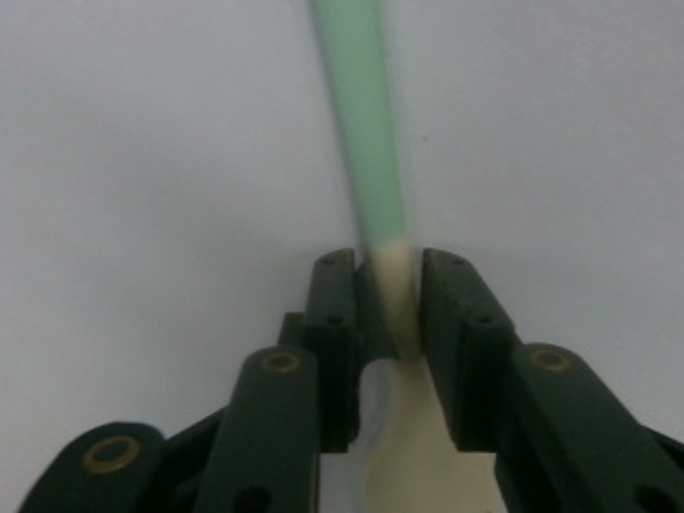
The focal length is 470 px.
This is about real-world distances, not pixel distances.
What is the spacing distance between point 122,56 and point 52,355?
87mm

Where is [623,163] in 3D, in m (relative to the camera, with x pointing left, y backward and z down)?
(-0.071, -0.116, -0.024)

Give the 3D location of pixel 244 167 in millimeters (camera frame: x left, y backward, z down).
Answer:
(26, -122, -23)

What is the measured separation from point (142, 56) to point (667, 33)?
129 mm

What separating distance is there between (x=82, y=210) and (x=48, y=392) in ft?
0.19

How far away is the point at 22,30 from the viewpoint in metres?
0.11

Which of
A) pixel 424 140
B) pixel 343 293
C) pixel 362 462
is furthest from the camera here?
pixel 362 462

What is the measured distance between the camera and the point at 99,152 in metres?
0.12

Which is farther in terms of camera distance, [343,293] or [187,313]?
[187,313]

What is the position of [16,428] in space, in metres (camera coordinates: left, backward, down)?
(0.099, -0.141, 0.052)

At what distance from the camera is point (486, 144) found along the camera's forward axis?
0.386ft

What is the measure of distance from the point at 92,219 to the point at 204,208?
0.03m

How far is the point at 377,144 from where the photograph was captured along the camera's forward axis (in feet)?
0.32

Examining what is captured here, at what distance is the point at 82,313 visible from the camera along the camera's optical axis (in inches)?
5.24

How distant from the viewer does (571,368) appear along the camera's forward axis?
0.07 metres

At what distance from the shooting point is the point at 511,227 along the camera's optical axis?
0.400 feet

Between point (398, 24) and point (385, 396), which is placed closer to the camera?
point (398, 24)

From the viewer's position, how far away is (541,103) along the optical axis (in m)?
0.11

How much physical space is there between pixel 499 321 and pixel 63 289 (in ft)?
0.39

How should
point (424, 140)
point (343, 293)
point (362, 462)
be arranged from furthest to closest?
point (362, 462), point (424, 140), point (343, 293)

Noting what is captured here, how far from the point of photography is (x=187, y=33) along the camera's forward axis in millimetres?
113

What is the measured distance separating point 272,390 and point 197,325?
0.248ft
